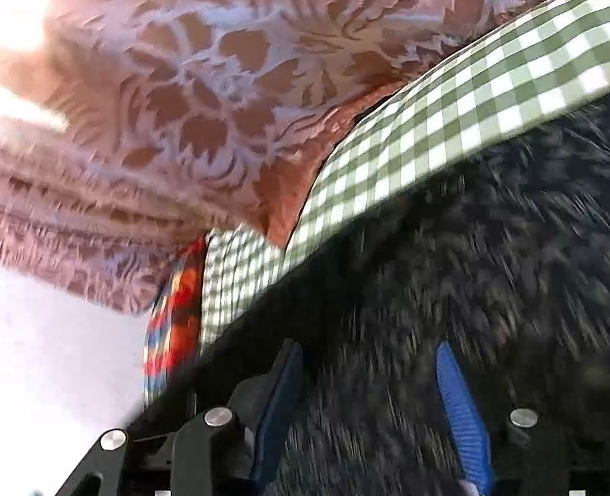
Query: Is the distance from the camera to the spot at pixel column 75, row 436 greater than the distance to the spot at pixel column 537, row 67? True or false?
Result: true
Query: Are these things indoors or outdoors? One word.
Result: Indoors
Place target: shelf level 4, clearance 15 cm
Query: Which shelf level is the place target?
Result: Level 4
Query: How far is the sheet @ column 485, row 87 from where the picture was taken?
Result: 209 millimeters
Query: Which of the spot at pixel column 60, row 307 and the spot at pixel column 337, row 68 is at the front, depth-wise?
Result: the spot at pixel column 337, row 68
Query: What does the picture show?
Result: A tilted close-up of a pinkish floral-patterned cloth, green and white checkered fabric, a bit of red plaid and a dark fuzzy surface, with gripper fingers at the bottom.
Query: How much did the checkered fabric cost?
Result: Can't tell from the photo
